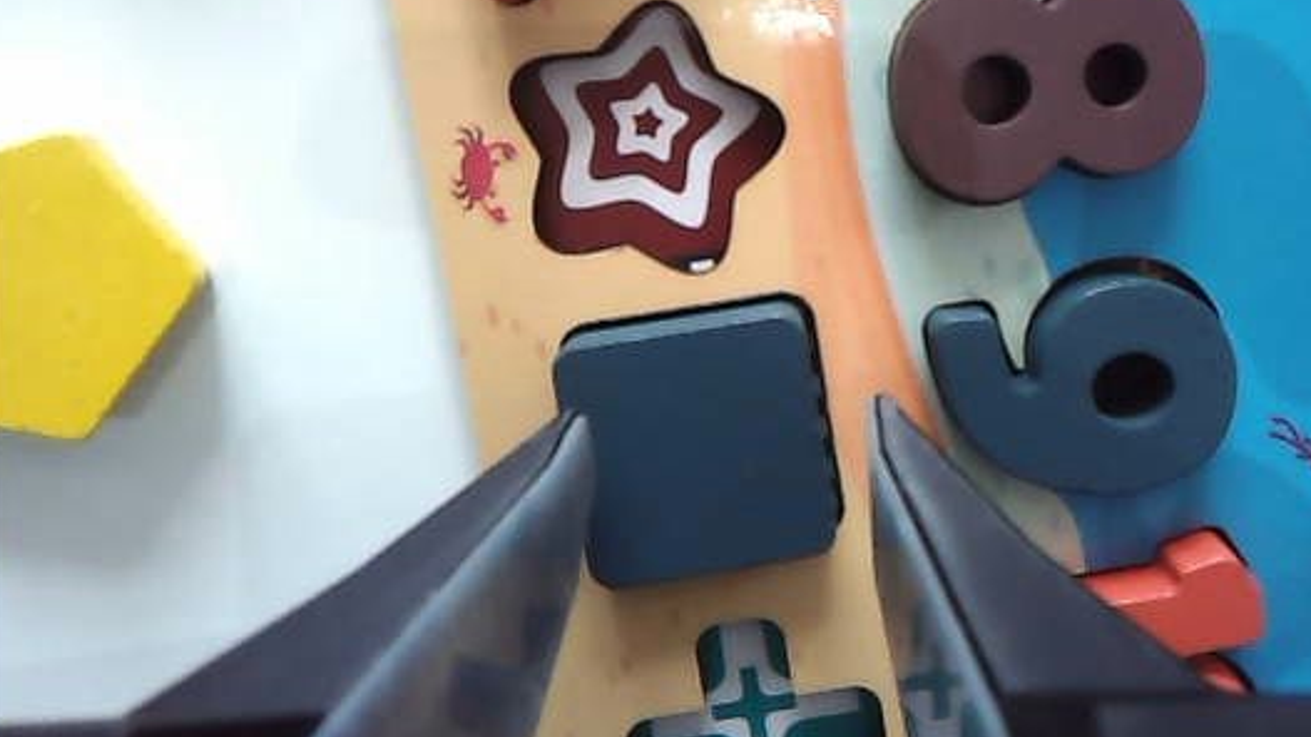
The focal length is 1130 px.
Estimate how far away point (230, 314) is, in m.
0.14
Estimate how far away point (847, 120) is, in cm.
14.4
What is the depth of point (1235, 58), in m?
0.14
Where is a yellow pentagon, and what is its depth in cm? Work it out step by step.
Location: (90, 275)
Edges: (93, 140), (93, 429)
Span in pixels = 429 - 140 = 289 px
True span ~ 3.3 cm
Depth = focal length * true span / span in pixels = 1130 * 3.3 / 289 = 12.9 cm
